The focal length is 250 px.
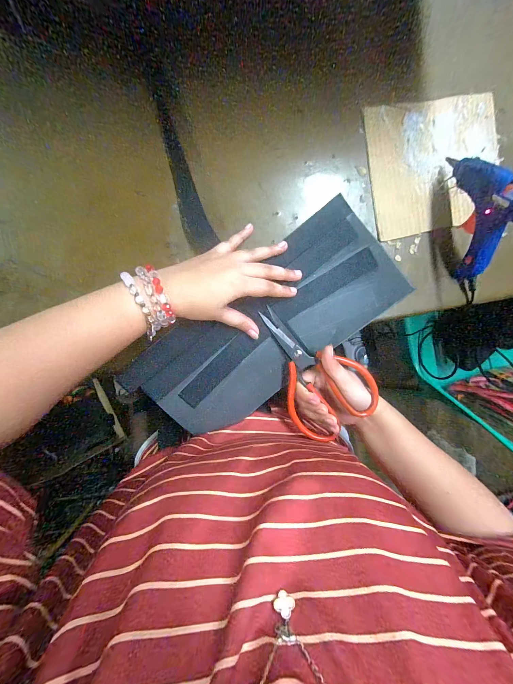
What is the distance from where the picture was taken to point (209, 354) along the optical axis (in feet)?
0.987

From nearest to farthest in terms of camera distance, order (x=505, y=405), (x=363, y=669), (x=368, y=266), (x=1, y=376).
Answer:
(x=363, y=669) → (x=1, y=376) → (x=368, y=266) → (x=505, y=405)

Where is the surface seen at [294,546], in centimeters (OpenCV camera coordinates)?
(2.6, 14.4, 17.6)

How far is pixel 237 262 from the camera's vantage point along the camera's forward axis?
0.895 feet

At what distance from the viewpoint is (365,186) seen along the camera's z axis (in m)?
0.313

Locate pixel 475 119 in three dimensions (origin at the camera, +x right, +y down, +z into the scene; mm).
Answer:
(272, -276, 312)

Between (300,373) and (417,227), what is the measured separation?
23.8 cm

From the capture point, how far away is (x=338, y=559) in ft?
0.555

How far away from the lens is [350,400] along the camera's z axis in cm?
30.9

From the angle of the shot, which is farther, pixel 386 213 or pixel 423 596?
pixel 386 213

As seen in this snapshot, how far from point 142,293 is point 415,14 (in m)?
0.470

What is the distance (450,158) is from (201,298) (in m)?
0.347

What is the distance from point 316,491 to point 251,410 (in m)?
0.138

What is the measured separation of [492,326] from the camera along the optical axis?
0.558 metres

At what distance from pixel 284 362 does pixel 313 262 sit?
0.128 m

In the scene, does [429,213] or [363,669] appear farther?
[429,213]

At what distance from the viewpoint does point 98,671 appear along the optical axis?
128 mm

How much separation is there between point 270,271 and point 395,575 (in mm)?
270

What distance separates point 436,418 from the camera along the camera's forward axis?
3.921 feet

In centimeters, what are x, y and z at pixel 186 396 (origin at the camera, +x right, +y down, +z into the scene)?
(-8.4, 6.6, 30.3)

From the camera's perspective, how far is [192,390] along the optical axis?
0.304m

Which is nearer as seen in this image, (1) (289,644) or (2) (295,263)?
(1) (289,644)

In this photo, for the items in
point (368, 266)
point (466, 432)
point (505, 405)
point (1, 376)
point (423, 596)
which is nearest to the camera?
point (423, 596)
